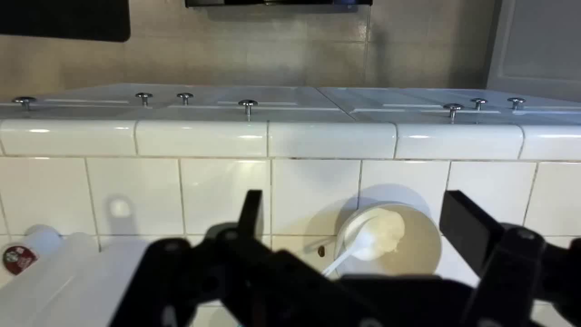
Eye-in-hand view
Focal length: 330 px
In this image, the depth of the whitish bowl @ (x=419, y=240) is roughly 42 cm.
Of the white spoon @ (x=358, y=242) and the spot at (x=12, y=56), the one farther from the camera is the spot at (x=12, y=56).
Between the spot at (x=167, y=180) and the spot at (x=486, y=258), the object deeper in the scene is the spot at (x=167, y=180).
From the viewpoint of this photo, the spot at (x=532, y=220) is 44 cm away.
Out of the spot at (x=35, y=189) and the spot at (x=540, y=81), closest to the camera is the spot at (x=35, y=189).
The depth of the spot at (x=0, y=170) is 40 cm.
